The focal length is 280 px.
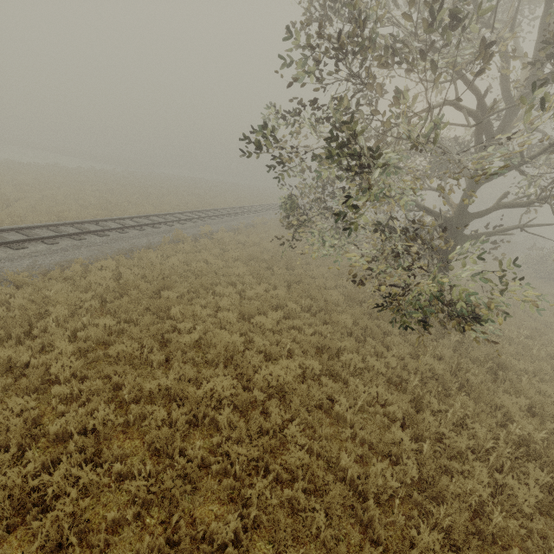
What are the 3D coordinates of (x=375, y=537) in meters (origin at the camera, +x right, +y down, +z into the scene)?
(1.50, 3.97, 4.23)

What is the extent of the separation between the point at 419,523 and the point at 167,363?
5916mm

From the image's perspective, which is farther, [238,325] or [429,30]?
[238,325]

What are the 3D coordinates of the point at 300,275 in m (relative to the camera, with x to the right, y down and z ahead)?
(1.14, -0.06, 13.27)

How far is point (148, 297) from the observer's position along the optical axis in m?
9.33

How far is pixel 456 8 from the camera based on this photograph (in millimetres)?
4875

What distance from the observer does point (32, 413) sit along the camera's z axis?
15.5 ft

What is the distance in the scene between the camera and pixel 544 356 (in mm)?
10219

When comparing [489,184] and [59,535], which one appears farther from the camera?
[489,184]

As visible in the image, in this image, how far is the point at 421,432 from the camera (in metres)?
5.80

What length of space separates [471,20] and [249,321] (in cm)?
883

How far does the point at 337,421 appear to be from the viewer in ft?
20.7

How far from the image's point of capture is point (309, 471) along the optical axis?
4.87 meters

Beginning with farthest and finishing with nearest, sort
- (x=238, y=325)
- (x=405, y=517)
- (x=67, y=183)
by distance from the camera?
(x=67, y=183) > (x=238, y=325) > (x=405, y=517)

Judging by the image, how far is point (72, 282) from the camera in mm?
9273

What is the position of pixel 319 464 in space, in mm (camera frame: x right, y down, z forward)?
(750, 3282, 4852)

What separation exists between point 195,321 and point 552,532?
881 cm

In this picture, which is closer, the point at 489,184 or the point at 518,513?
the point at 518,513

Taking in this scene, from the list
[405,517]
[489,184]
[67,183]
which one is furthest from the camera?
[489,184]

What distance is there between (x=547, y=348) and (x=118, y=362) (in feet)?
50.5

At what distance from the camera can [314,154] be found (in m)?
6.41

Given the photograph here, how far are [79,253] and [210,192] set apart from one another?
26383 mm
